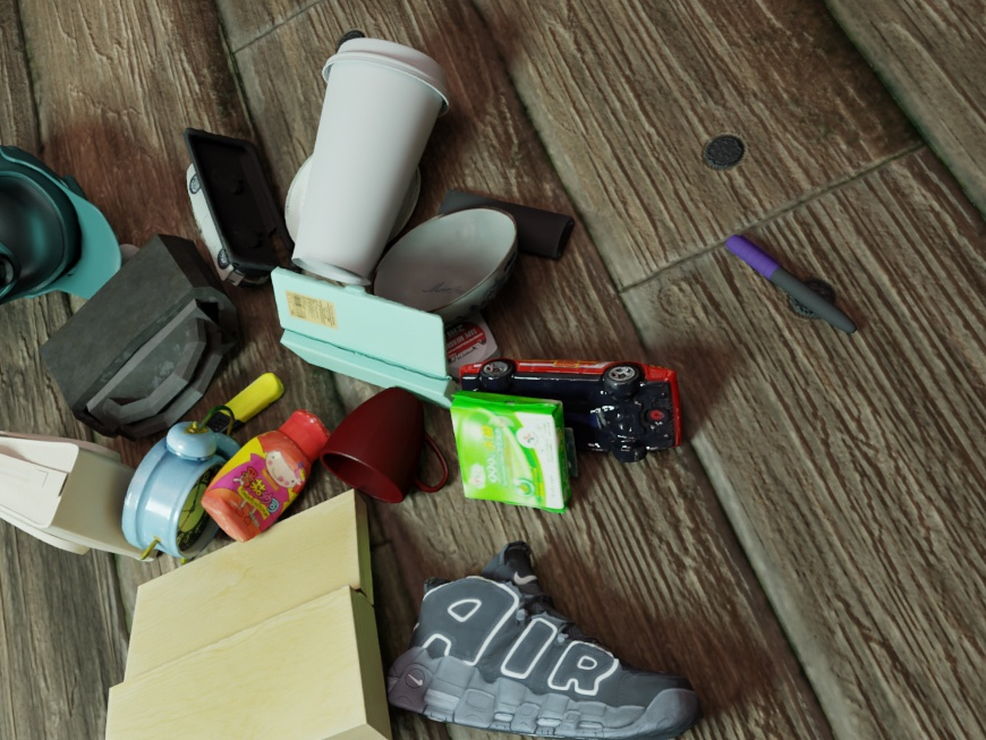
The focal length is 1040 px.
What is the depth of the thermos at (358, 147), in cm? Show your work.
Edges: (396, 43), (333, 281)
True size across the line of sight: about 24.5 cm
Size in pixels = sqrt((396 - 333)^2 + (281 - 43)^2) = 246 px
Depth = focal length * true size / size in pixels = 1040 * 24.5 / 246 = 103.6 cm
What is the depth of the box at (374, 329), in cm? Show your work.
Edges: (273, 270), (449, 407)
True size across the line of sight: about 20.7 cm
Size in pixels = sqrt((449 - 273)^2 + (407 - 270)^2) = 223 px
Depth = focal length * true size / size in pixels = 1040 * 20.7 / 223 = 96.5 cm
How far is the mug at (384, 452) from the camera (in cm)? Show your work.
Edges: (320, 460), (424, 417)
True size across the line of sight: about 10.4 cm
Size in pixels = sqrt((424 - 320)^2 + (460 - 417)^2) = 113 px
Depth = focal length * true size / size in pixels = 1040 * 10.4 / 113 = 95.7 cm
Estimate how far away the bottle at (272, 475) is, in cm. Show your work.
Edges: (318, 418), (219, 527)
True size across the line of sight: about 13.9 cm
Size in pixels = sqrt((318 - 219)^2 + (527 - 418)^2) = 147 px
Depth = focal length * true size / size in pixels = 1040 * 13.9 / 147 = 98.3 cm
